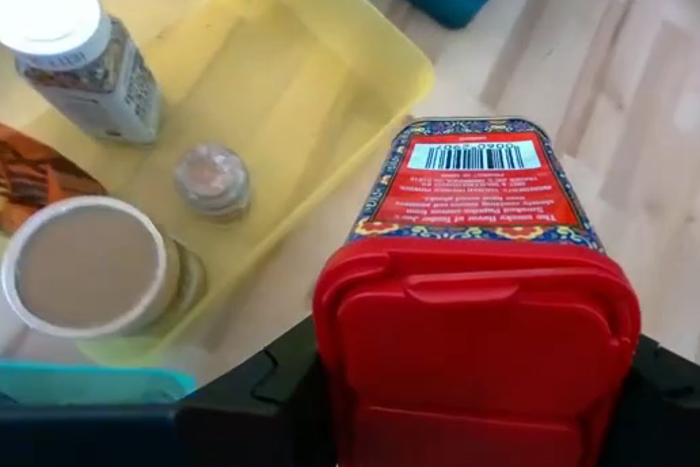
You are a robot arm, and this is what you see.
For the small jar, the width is 1.5 inches.
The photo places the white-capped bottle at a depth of 8.0 inches.
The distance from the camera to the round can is 7.0 inches.
